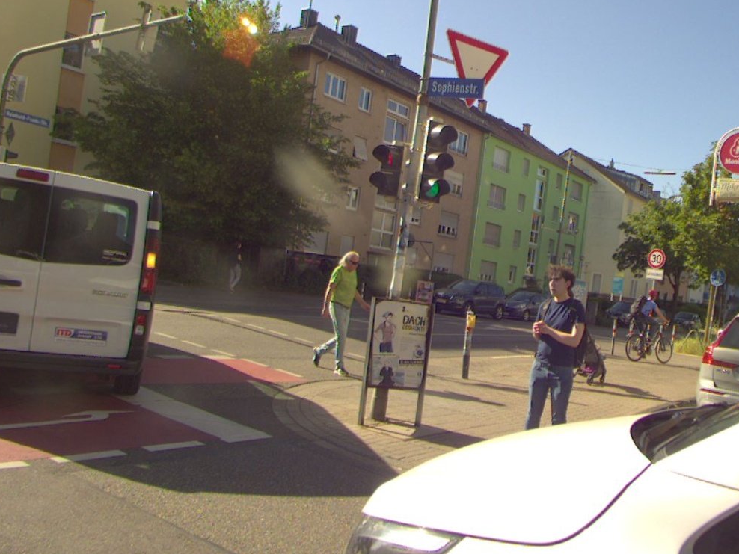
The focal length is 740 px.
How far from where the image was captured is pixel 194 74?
25.9 metres

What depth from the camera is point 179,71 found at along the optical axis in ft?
92.0

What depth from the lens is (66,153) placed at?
1200 inches

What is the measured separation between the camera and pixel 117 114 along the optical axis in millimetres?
26918

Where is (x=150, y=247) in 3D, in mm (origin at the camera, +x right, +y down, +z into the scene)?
(-1891, -247, 6849)

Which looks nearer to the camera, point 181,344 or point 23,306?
point 23,306

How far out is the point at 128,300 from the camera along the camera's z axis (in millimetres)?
6803

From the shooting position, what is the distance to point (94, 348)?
676 centimetres

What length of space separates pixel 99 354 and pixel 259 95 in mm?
19579

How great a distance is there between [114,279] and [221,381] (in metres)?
2.75

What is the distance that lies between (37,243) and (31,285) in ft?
1.12

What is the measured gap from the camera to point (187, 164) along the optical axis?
24189mm

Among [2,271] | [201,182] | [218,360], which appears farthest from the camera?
[201,182]

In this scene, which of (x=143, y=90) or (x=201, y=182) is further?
(x=143, y=90)

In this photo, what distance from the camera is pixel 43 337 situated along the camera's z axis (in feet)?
21.7

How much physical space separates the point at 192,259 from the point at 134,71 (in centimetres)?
664

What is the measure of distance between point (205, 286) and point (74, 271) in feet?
67.3

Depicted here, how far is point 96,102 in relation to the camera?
31097 millimetres

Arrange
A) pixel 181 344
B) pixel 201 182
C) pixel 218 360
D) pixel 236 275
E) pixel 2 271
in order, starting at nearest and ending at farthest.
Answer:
pixel 2 271 < pixel 218 360 < pixel 181 344 < pixel 201 182 < pixel 236 275

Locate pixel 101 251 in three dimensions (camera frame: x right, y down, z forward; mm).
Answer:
(-2282, -209, 6794)

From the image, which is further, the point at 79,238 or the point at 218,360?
the point at 218,360

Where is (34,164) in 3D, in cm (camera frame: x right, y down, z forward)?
(-1226, -401, 2961)

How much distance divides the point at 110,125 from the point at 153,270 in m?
20.0
